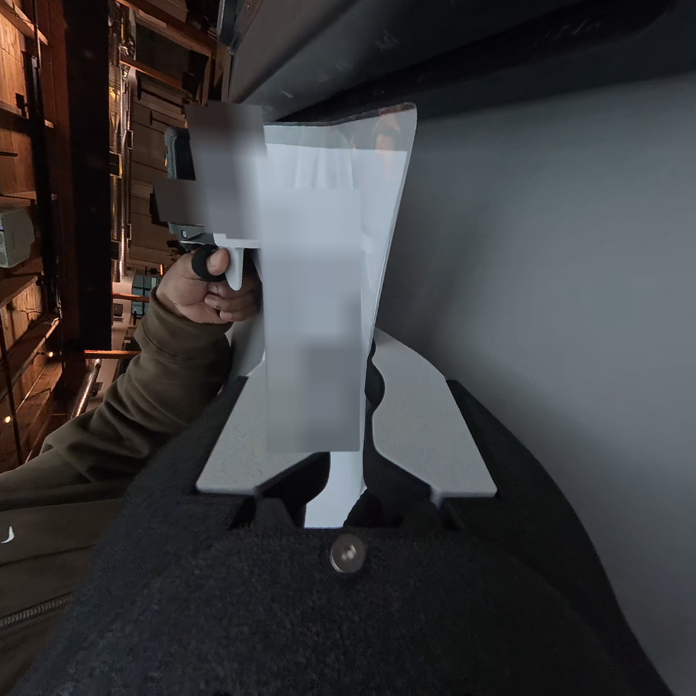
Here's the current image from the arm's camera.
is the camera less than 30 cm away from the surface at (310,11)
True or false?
True.

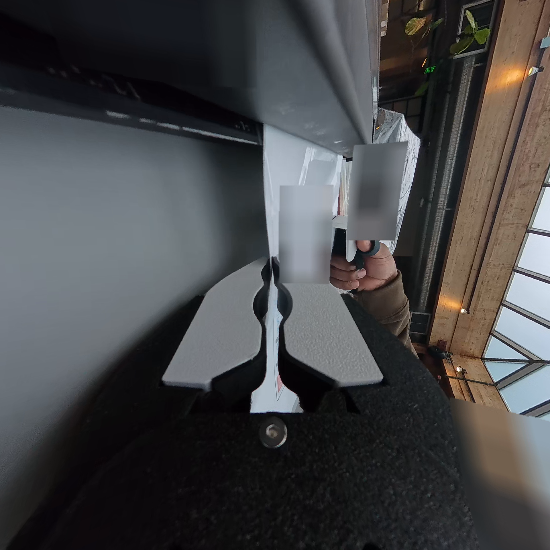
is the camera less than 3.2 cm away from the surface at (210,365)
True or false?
False.

